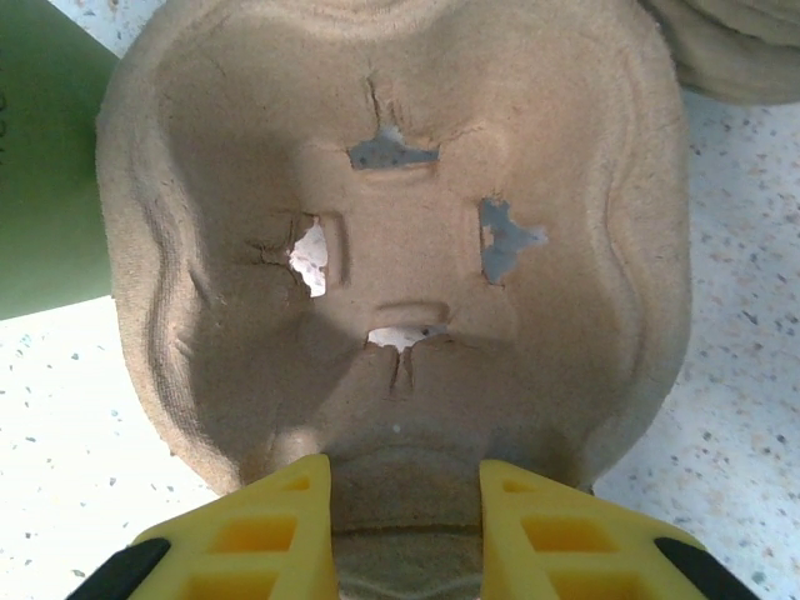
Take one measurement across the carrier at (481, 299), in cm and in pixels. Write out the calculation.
True size ≈ 10.3 cm
Opposite edges: (115, 299), (690, 299)
Size in the image = 690 - 115 = 575 px
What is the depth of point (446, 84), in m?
0.10
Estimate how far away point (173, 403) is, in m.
0.09
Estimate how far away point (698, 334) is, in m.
0.14
